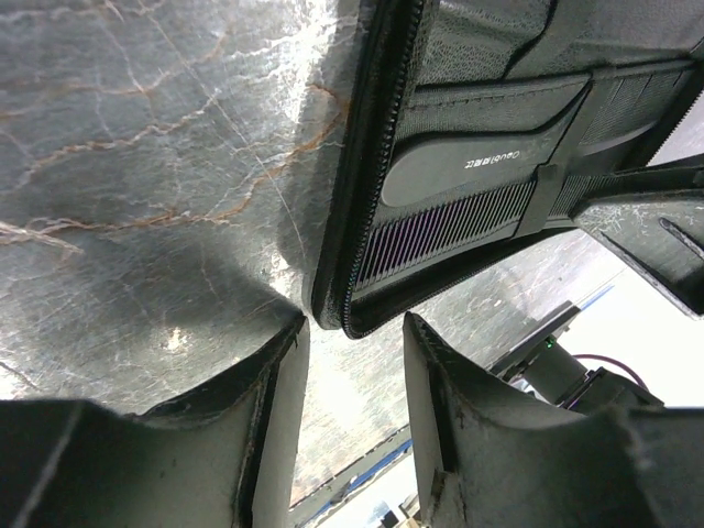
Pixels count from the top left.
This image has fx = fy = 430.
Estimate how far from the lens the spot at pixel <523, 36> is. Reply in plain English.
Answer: Somewhere near 10.7 cm.
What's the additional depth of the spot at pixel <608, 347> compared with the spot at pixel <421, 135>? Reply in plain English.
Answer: The spot at pixel <608, 347> is 67.5 cm farther back.
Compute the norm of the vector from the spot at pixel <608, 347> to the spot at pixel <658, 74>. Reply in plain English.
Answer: About 72.5 cm, straight-line.
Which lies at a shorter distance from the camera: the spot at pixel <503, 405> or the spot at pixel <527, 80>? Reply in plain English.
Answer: The spot at pixel <503, 405> is closer.
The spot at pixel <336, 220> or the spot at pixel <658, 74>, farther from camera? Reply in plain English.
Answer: That would be the spot at pixel <658, 74>.
